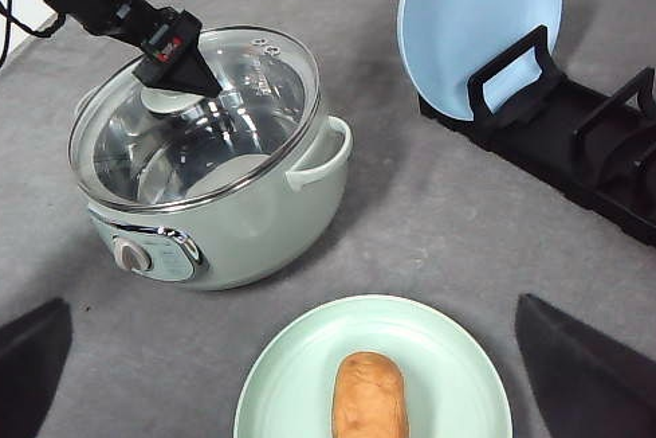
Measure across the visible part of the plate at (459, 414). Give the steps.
Actual span ≈ 19.6 cm
Edges: (240, 395), (505, 395)
Span in the image = 505 - 240 = 265 px
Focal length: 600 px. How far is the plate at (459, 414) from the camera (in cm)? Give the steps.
Depth = focal length × actual span / span in the image = 600 × 19.6 / 265 = 44.4 cm
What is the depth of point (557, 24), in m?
0.63
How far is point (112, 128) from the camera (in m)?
0.61
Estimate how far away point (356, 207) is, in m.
0.61
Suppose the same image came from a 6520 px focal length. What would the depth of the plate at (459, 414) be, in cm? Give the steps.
Depth = focal length × actual span / span in the image = 6520 × 19.6 / 265 = 482.2 cm
